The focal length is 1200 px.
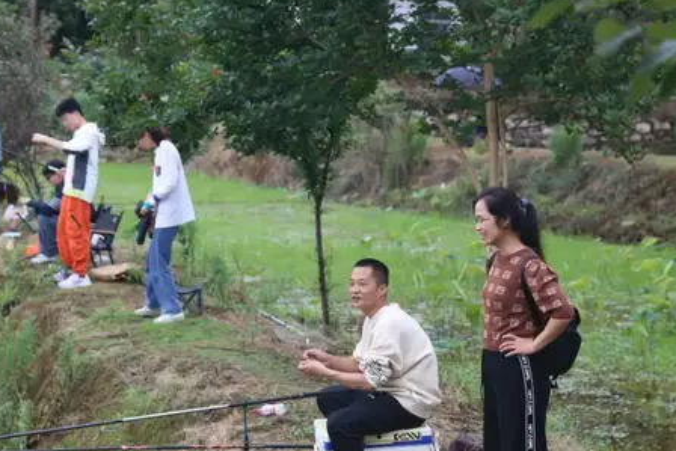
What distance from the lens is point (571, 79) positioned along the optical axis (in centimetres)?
778

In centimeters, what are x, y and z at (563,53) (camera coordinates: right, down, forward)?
(144, -110, 773)

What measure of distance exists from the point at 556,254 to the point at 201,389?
337 inches

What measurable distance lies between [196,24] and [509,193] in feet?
13.0

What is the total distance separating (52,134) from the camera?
1452cm

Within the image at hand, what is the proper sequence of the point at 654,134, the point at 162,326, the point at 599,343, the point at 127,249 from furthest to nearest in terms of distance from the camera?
the point at 654,134, the point at 127,249, the point at 599,343, the point at 162,326

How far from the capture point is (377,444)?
5.16 m

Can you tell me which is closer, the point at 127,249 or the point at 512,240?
the point at 512,240

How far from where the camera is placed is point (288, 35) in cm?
819

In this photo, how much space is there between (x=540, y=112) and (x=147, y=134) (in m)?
2.84

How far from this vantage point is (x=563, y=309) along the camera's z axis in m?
4.61

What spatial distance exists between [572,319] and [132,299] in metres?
5.81

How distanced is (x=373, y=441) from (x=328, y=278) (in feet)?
22.1

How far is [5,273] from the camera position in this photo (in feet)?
35.5

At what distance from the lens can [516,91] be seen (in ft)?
26.5

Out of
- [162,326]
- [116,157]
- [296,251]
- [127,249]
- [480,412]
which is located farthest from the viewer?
[116,157]

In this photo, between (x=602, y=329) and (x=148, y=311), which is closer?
(x=148, y=311)

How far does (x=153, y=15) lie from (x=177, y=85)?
0.84 metres

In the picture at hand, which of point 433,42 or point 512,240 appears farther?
point 433,42

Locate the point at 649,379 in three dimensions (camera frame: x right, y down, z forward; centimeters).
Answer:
(243, 120, 941)

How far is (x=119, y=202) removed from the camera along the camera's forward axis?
18.5 meters

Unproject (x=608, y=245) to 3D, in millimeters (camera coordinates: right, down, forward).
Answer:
(3676, 268, 16409)

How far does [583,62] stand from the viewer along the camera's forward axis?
7789 mm
